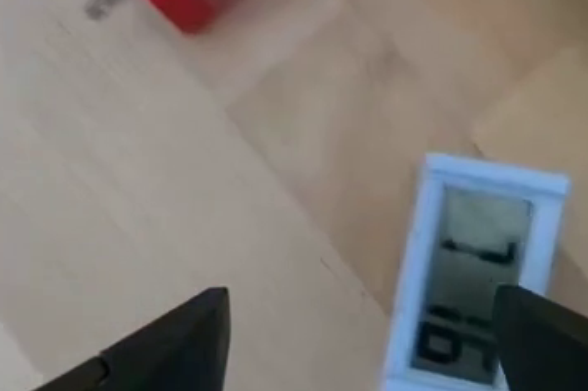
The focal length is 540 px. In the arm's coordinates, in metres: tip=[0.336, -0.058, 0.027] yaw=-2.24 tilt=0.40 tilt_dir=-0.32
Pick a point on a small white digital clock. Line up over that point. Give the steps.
Small white digital clock: pixel (469, 297)
Spot straight below the gripper: (376, 288)
Error right in the picture ≈ 0.023 m
Error up in the picture ≈ -0.001 m
Picture right, in the arm's axes = (cos(yaw), sin(yaw)) = (cos(-2.24), sin(-2.24)) = (-0.620, -0.784)
Picture up, in the arm's axes = (-sin(yaw), cos(yaw)) = (0.784, -0.620)
Move = error right × picture right + error up × picture up = 0.023 × (-0.620, -0.784) + (-0.001) × (0.784, -0.620) = (-0.015, -0.017) m
Target = tip + move = (0.336, -0.058) + (-0.015, -0.017) = (0.321, -0.075) m
Distance to move = √((-0.015)² + (-0.017)²) = 0.023 m
Lined up before the move (within 0.02 m)? 0.023 ≥ 0.02, so no
